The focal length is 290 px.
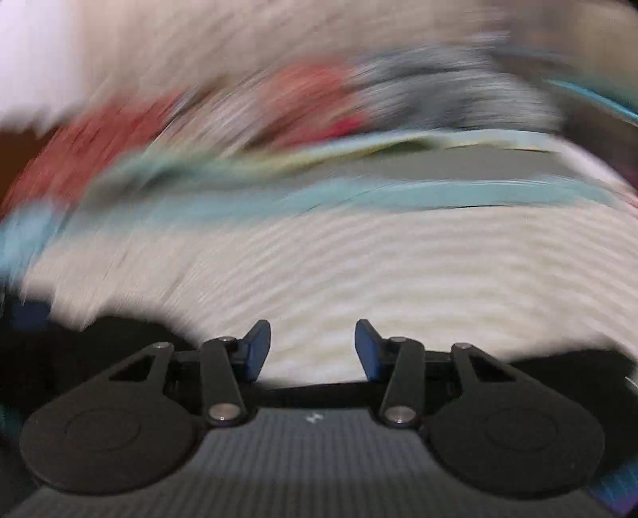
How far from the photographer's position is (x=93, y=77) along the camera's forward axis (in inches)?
42.50

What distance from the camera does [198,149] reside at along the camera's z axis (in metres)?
0.684

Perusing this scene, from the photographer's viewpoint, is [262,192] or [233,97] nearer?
[262,192]

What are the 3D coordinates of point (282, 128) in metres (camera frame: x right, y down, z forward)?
(-0.076, -0.306, 0.664)

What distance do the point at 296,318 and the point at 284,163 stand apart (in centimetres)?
42.1

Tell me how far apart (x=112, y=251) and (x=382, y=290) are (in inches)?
19.95

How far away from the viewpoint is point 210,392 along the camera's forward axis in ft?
0.205

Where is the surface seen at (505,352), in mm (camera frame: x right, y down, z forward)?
(146, 74, 182)

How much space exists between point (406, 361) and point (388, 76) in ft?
2.515

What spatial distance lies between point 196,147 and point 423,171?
552 mm

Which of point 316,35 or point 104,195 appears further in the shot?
point 316,35

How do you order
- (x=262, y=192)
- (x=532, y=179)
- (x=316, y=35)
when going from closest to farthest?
1. (x=532, y=179)
2. (x=262, y=192)
3. (x=316, y=35)

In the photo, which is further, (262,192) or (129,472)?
(262,192)

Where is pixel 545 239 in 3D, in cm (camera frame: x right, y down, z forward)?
(27.1, -1.9, 26.8)

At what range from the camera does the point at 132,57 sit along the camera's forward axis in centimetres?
105.5

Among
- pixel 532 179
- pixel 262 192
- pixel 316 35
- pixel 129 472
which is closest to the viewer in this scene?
pixel 129 472

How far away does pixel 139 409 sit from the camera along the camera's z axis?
0.050 m

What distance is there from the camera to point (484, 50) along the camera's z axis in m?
0.841

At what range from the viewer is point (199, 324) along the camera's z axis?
0.963 ft

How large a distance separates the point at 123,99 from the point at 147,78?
0.706 feet

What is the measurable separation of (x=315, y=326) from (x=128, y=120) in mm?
1204

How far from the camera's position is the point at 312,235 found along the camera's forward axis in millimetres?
373

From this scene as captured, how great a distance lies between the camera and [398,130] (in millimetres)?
596
